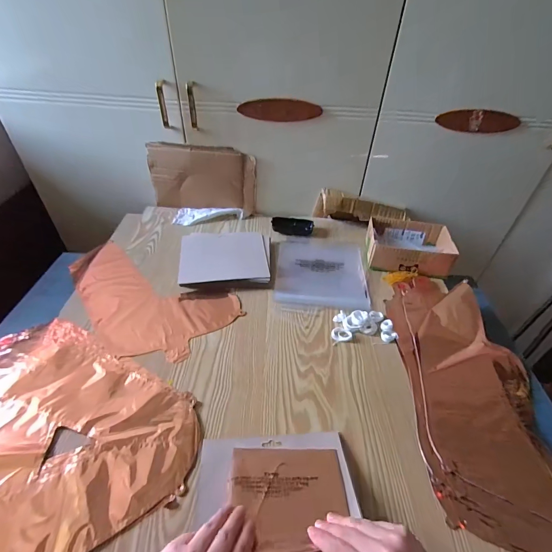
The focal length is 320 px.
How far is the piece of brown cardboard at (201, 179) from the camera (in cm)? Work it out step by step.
Edges: (150, 175), (256, 182)
Physical size ≈ 28.1 cm
Apparent size = √((256 − 150)² + (182 − 175)²) = 106 px
Distance = focal length × physical size / apparent size = 320 × 28.1 / 106 = 84.8 cm
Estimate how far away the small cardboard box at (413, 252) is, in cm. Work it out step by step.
Edges: (365, 242), (459, 253)
Physical size ≈ 22.1 cm
Apparent size = √((459 − 365)² + (253 − 242)²) = 95 px
Distance = focal length × physical size / apparent size = 320 × 22.1 / 95 = 74.4 cm
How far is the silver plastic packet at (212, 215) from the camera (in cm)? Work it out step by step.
Edges: (174, 216), (245, 216)
Physical size ≈ 19.1 cm
Apparent size = 245 − 174 = 71 px
Distance = focal length × physical size / apparent size = 320 × 19.1 / 71 = 86.1 cm
